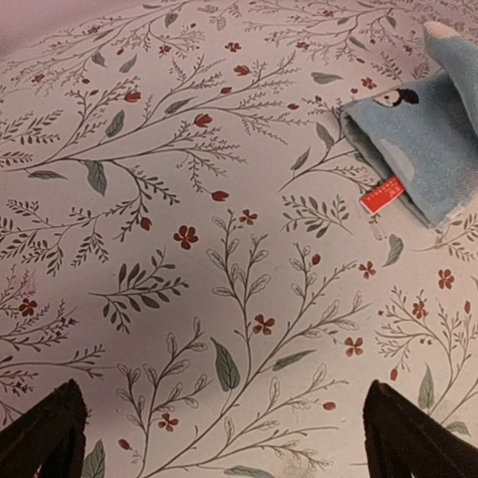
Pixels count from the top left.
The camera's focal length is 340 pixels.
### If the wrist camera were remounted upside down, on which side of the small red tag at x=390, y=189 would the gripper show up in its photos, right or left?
right

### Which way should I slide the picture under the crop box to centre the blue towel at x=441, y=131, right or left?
left

